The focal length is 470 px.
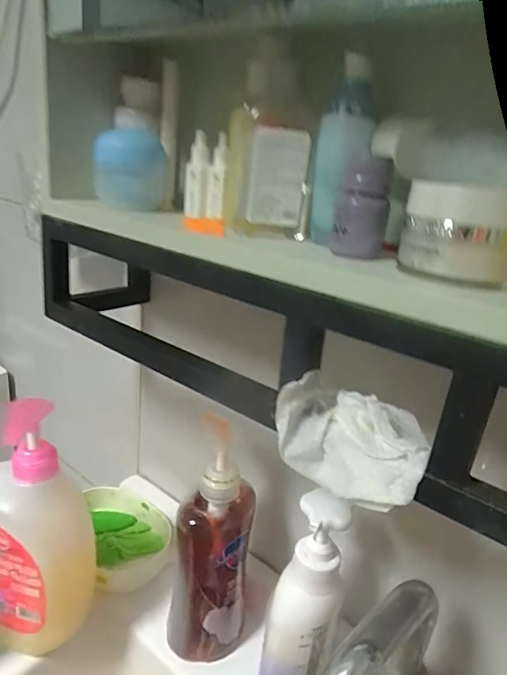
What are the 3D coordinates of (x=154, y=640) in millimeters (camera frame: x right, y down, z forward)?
(-99, 302, 472)

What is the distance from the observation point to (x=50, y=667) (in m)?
0.44

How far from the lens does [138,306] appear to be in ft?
1.83

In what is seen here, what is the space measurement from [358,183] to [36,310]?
871 mm

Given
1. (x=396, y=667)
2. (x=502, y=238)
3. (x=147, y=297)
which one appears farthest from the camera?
(x=147, y=297)

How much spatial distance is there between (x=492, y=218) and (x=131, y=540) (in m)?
0.52

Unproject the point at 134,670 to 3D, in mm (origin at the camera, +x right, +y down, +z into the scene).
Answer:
(-119, 334, 473)

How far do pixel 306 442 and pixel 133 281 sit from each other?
318 mm

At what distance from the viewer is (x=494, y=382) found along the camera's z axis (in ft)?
0.74

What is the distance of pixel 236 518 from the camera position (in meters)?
0.42

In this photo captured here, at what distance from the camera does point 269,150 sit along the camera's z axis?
32.5cm

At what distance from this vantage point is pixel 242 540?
435mm

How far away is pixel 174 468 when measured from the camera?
0.74 meters

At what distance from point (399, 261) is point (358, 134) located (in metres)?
0.10

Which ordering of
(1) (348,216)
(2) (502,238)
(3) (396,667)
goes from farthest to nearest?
(3) (396,667) > (1) (348,216) > (2) (502,238)

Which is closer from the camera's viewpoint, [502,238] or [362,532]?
[502,238]

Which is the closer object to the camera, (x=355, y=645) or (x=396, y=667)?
(x=355, y=645)

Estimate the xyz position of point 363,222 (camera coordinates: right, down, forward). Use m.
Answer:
(0.070, -0.073, 0.299)

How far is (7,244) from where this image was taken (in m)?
0.87

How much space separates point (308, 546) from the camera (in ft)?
1.24

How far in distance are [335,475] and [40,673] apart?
1.203 ft

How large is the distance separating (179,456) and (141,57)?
53.5cm

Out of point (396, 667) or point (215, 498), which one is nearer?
point (396, 667)
